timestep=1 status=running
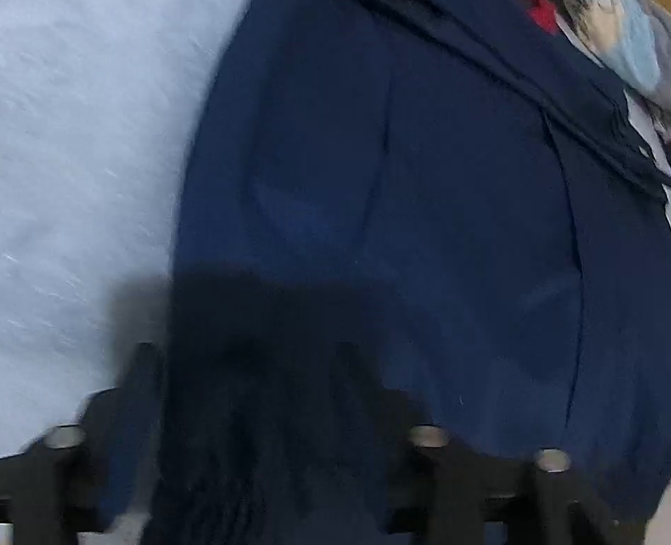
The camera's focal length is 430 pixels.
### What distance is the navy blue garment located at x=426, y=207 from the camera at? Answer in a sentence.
It's 200mm away.

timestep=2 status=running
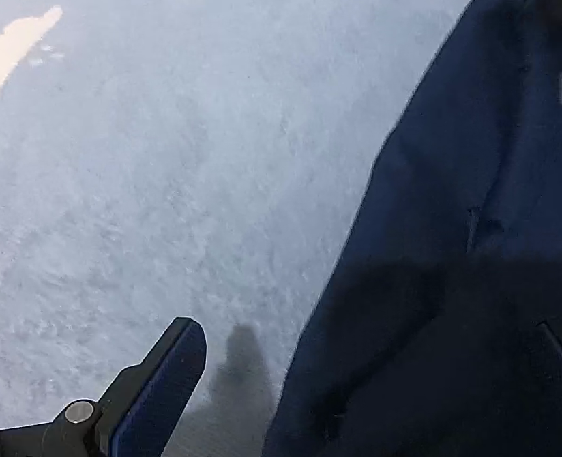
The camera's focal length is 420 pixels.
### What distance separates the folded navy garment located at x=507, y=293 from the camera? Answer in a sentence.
The folded navy garment located at x=507, y=293 sits about 137mm away.

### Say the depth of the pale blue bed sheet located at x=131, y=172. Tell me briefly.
Approximately 186mm.

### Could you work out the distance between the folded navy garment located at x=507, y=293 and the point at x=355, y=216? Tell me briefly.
Approximately 69mm.

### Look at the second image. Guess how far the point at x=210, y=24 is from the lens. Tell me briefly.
About 229mm.

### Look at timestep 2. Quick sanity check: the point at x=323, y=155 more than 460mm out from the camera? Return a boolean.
False

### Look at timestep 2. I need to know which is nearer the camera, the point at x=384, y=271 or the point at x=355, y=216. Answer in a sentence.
The point at x=384, y=271 is nearer the lens.

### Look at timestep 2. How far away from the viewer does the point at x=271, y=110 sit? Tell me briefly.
About 196mm from the camera.

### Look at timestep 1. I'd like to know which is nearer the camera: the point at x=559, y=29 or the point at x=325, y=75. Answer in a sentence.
The point at x=325, y=75 is closer.

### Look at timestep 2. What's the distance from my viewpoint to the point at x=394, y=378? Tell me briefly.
Approximately 130mm.

